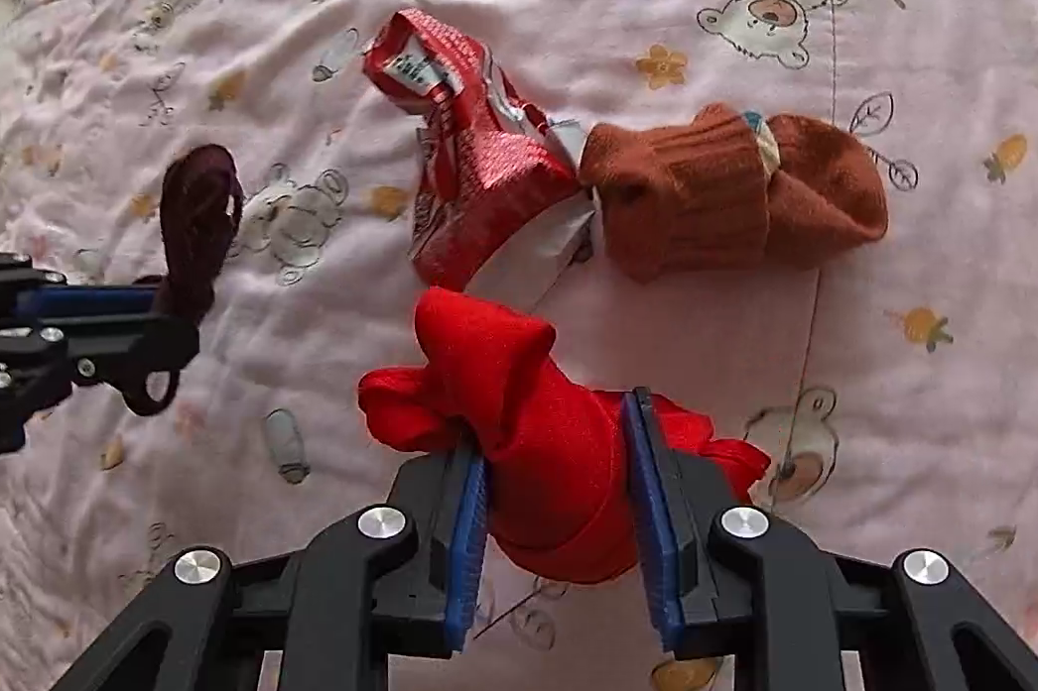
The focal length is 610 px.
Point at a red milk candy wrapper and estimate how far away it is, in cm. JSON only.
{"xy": [493, 171], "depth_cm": 16.6}
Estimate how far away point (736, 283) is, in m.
0.178
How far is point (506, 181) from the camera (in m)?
0.168
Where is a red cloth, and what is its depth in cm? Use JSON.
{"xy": [548, 434], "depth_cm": 9.7}
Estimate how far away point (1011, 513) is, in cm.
13.4
